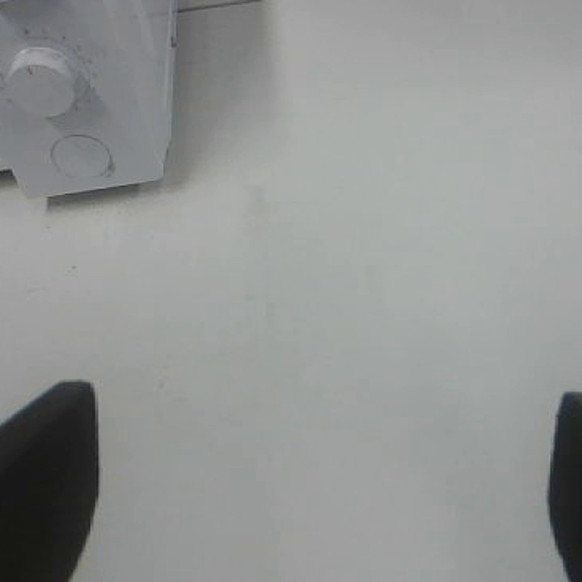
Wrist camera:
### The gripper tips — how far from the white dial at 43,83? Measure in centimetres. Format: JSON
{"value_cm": 36.9}

